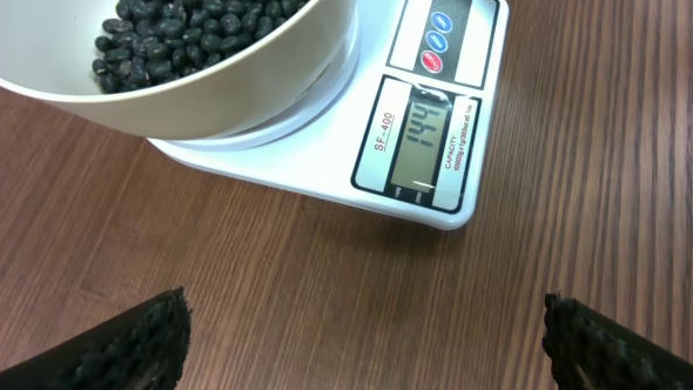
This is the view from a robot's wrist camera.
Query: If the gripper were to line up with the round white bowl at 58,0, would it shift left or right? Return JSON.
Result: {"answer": "left"}
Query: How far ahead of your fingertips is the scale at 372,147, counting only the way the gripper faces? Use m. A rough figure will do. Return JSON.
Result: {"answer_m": 0.11}
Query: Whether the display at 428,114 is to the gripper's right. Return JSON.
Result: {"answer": true}
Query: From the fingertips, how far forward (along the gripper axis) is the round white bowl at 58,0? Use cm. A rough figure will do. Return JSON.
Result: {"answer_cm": 14}
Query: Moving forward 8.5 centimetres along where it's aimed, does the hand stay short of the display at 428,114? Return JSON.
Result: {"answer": true}
